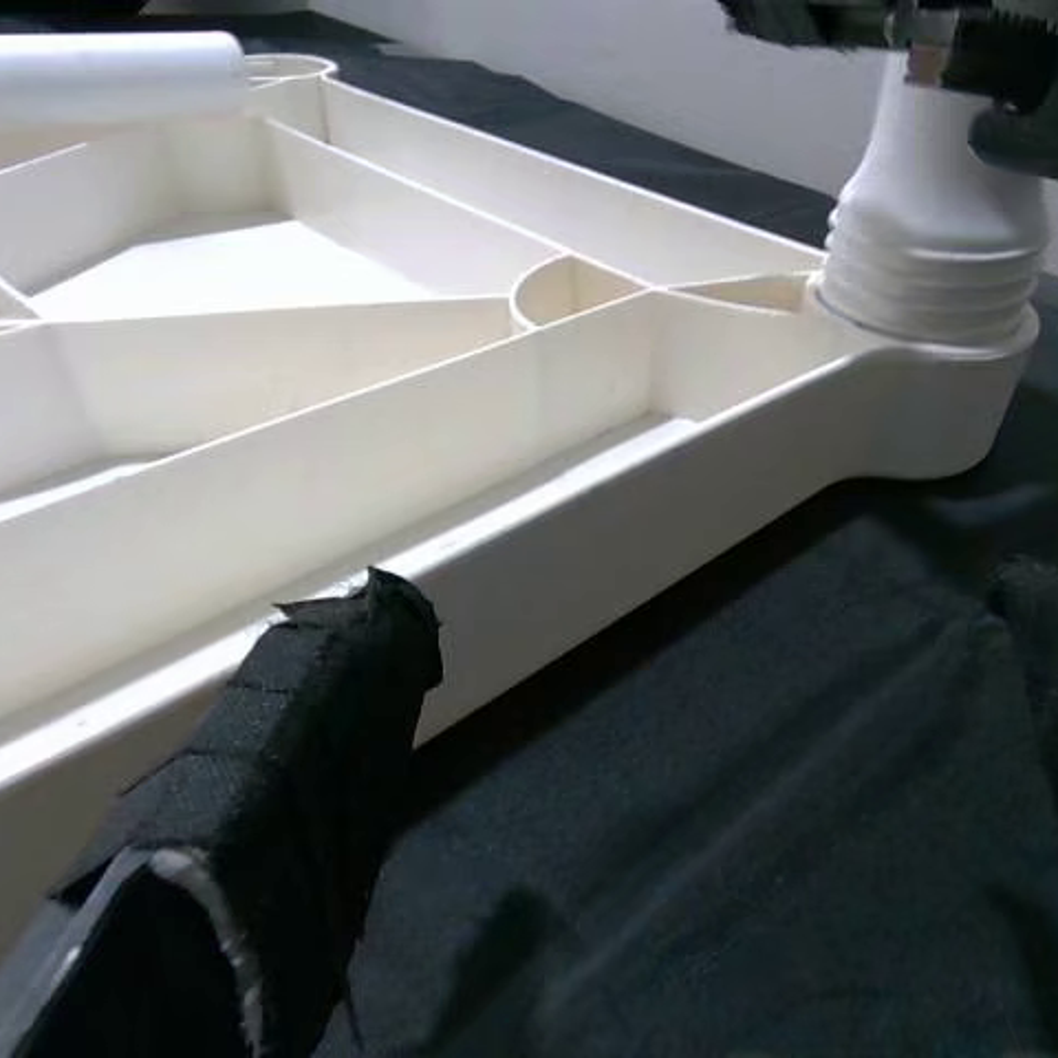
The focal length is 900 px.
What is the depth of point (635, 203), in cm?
29.3
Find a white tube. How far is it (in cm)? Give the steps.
Position in the image: (937, 241)
Edge pixels: (849, 182), (1042, 251)
Apparent size = sqrt((1042 - 849)^2 + (251 - 182)^2) = 205 px
True size ≈ 5.1 cm
Distance from the camera = focal length * true size / apparent size = 900 * 5.1 / 205 = 22.4 cm
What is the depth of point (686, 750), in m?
0.173
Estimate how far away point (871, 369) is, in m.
0.224
